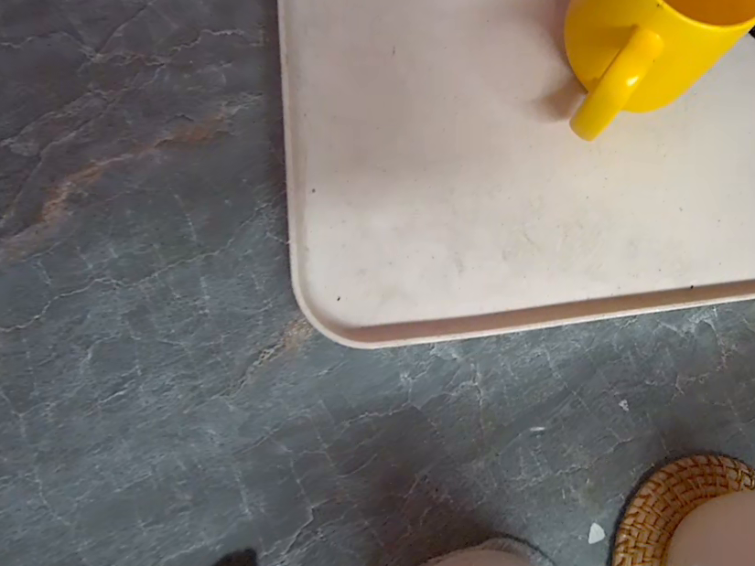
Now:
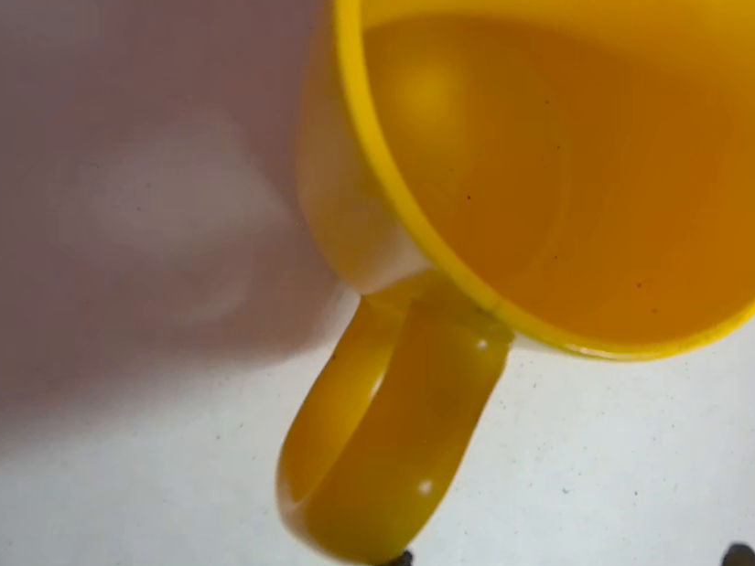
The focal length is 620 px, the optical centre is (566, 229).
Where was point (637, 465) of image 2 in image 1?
[719, 207]
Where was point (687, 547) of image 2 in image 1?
[749, 256]
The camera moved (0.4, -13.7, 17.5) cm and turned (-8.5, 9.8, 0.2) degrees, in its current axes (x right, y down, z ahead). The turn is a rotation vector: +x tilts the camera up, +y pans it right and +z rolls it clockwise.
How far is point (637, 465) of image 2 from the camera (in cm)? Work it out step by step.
Match in image 1: (719, 207)
Lens distortion: small, but non-square pixels can throw off triangulation
Depth by eye ≈ 19.4 cm
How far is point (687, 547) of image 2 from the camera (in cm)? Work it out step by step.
Match in image 1: (749, 256)
Lens distortion: small, but non-square pixels can throw off triangulation
Depth by eye ≈ 19.9 cm
